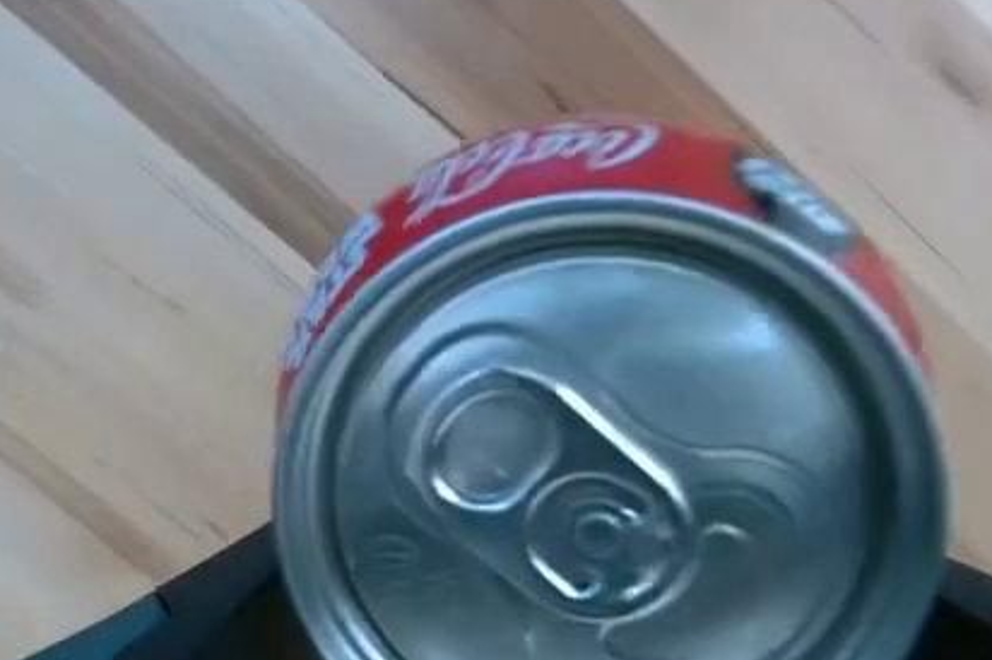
Using the camera on my hand, how far up or down is the can from where I point? Round it. Tell me briefly.

1 inch up.

